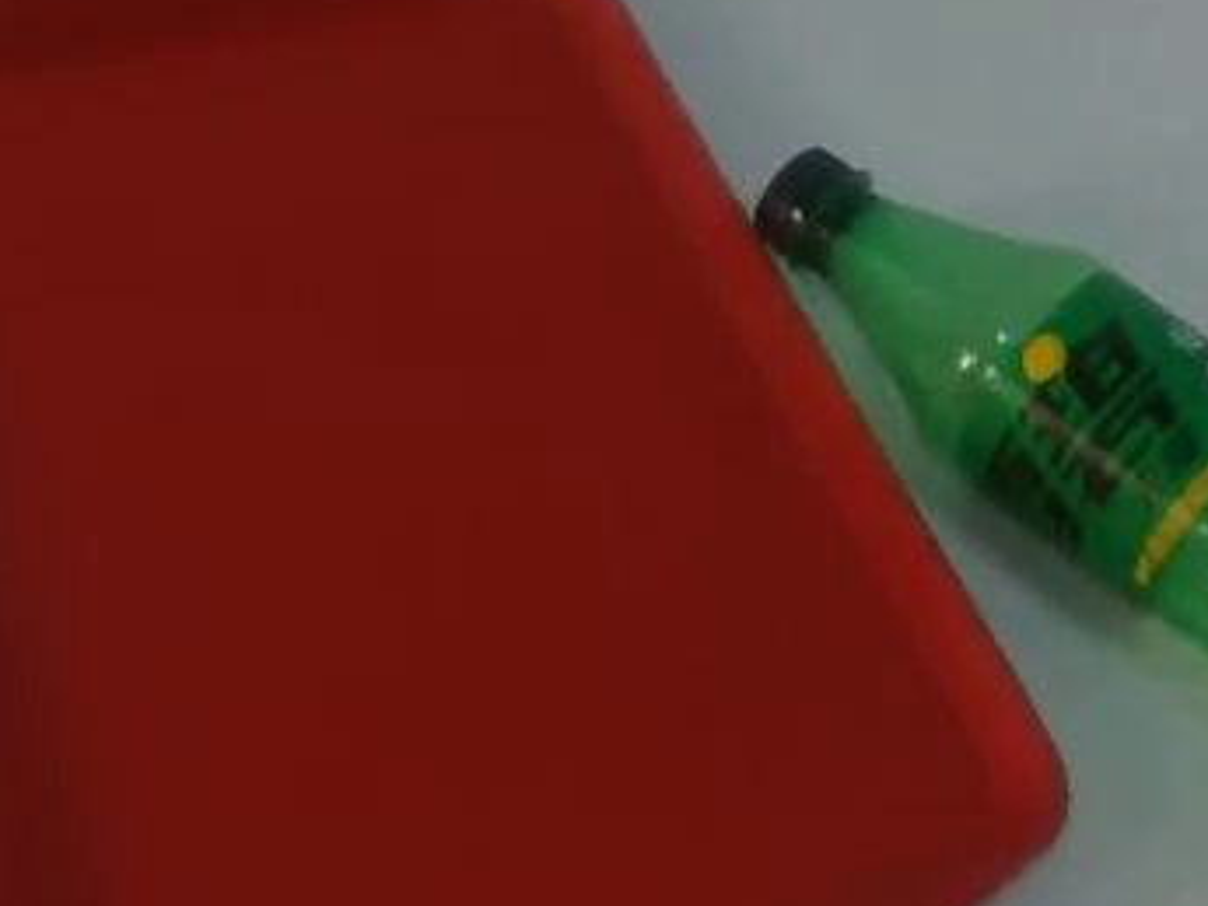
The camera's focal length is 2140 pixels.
the black cap near 817,197 physical width: 0.024m
straight-line distance the black cap near 817,197 to the green label near 1129,425: 0.105m
